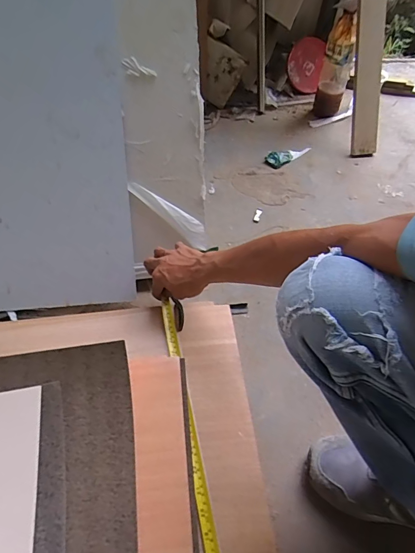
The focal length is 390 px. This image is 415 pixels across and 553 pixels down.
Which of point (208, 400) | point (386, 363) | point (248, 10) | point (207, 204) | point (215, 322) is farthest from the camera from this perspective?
point (248, 10)

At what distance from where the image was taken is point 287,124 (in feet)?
4.01

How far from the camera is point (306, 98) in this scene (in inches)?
50.11

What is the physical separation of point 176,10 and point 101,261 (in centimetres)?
47.3

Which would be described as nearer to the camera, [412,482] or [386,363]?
[386,363]

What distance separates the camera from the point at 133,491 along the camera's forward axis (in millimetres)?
522

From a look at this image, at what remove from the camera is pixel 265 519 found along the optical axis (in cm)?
53.0

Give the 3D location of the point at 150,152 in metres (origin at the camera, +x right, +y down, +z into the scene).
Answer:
(-0.108, -0.239, 0.723)

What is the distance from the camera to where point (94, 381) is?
22.42 inches

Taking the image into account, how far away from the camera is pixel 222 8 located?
3.481 ft

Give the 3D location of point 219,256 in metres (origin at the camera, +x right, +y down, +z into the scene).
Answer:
(0.018, -0.030, 0.572)

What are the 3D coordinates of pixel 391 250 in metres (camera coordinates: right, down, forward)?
(0.168, -0.024, 0.351)

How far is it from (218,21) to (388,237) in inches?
39.86

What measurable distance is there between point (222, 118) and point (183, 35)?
0.55 m

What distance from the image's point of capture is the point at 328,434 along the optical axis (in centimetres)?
66.1

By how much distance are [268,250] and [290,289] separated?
12.1cm

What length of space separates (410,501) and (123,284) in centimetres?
57.6

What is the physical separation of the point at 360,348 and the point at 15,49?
0.72 metres

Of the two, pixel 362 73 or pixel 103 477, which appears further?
pixel 362 73

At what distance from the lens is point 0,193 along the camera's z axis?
0.69 metres

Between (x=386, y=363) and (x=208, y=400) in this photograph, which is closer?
(x=386, y=363)

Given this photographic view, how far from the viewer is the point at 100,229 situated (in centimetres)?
73.4

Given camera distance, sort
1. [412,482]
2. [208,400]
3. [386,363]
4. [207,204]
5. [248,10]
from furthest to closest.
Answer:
[248,10] > [207,204] > [208,400] > [412,482] > [386,363]
